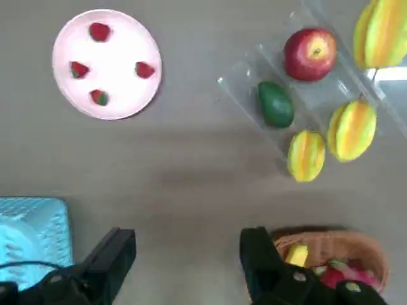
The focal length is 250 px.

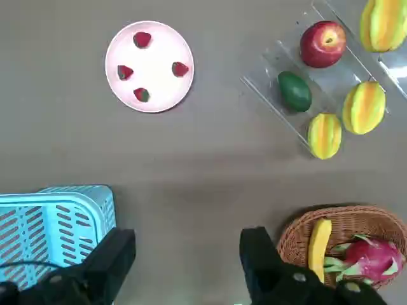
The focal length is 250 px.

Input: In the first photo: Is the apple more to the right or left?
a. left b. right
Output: b
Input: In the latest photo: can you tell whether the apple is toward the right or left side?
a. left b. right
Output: b
